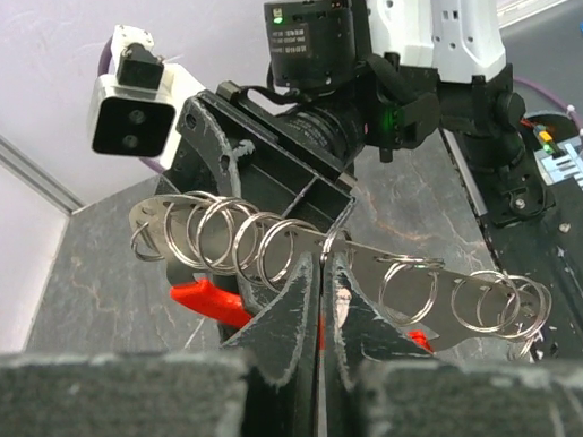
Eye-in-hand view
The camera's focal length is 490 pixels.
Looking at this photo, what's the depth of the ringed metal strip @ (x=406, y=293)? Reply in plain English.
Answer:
Roughly 0.167 meters from the viewpoint.
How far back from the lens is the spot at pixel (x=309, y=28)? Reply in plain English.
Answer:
0.292 meters, roughly.
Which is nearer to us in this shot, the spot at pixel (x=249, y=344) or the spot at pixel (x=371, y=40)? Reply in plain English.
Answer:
Pretty sure it's the spot at pixel (x=249, y=344).
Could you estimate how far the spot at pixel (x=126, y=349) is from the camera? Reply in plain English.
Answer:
It's roughly 0.694 meters from the lens.
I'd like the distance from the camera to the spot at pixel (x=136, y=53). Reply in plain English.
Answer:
Approximately 0.276 meters.
